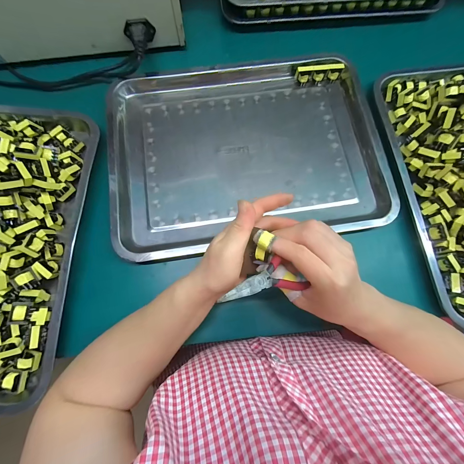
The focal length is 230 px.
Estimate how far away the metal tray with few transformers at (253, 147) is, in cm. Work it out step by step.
Opposite edges: (108, 175), (379, 134)
Actual size ≈ 41.9 cm
Size in pixels = √((379 - 108)² + (175 - 134)²) = 274 px
Distance from the camera = focal length · actual size / size in pixels = 230 · 41.9 / 274 = 35.2 cm
